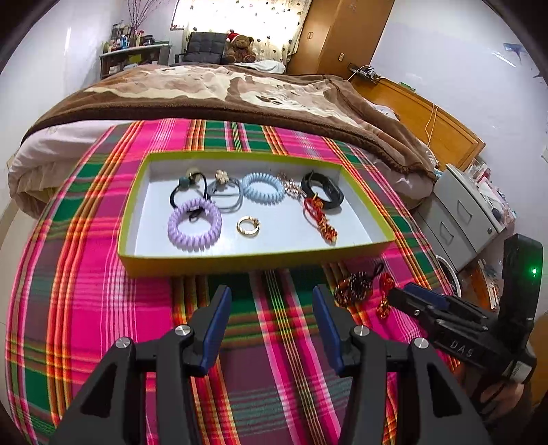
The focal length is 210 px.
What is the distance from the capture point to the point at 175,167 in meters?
0.23

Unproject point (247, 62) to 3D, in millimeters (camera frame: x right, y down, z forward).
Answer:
(-265, -1945, 1763)

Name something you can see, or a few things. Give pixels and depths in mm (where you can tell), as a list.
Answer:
- dark beaded bracelet [355,286]
- red knotted cord [320,219]
- gold ring [247,226]
- plaid cloth [86,308]
- brown blanket [223,92]: 716 mm
- blue coil tie [263,188]

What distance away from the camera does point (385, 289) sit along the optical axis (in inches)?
8.26

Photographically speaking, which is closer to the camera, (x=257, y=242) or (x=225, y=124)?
(x=257, y=242)

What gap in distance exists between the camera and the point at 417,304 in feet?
0.48

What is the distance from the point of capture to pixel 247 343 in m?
0.14

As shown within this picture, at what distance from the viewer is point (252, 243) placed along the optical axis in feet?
0.67

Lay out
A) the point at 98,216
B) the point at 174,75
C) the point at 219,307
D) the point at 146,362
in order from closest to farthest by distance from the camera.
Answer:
1. the point at 146,362
2. the point at 219,307
3. the point at 98,216
4. the point at 174,75

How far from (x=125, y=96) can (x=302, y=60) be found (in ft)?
6.67

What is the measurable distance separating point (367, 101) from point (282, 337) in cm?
179.3

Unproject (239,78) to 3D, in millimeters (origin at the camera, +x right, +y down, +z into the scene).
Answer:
(-183, -935, 989)

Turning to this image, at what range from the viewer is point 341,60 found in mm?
1421

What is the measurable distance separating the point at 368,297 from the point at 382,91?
1.92 m

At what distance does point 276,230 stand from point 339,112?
1.15 meters

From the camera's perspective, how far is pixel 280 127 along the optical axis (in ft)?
1.72

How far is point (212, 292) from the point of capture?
0.17m
